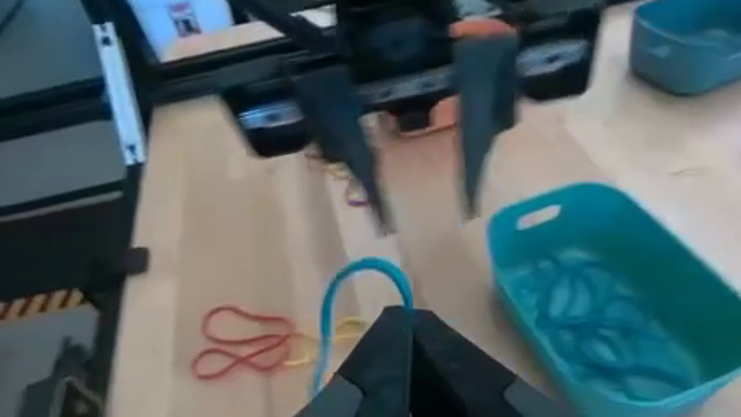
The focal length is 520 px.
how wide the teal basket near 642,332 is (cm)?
~11.2 cm

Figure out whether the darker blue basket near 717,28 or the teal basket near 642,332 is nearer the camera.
the teal basket

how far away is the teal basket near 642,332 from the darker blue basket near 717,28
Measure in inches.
~17.1 in

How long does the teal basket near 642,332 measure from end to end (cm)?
~15.8 cm

